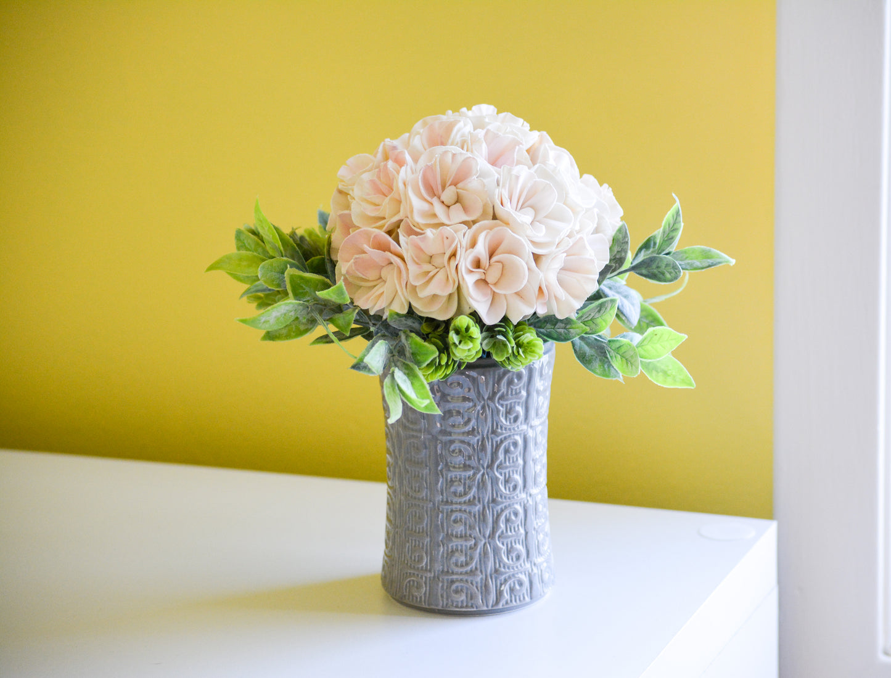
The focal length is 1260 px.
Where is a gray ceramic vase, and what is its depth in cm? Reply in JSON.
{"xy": [472, 493], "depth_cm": 76.5}
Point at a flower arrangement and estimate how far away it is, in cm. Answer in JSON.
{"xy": [468, 262], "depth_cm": 69.9}
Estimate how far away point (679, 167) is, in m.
1.01
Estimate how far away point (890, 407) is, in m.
0.94
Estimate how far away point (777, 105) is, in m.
0.96
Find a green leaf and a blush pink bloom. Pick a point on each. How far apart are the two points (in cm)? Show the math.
Green leaf: pixel (274, 315), depth: about 71.7 cm
Blush pink bloom: pixel (498, 273), depth: about 70.4 cm
Difference across the image: about 12.9 cm
Depth difference = 71.7 - 70.4 = 1.3 cm
Distance = sqrt(difference across the image^2 + depth difference^2) = sqrt(12.9^2 + 1.3^2) = 13.0 cm
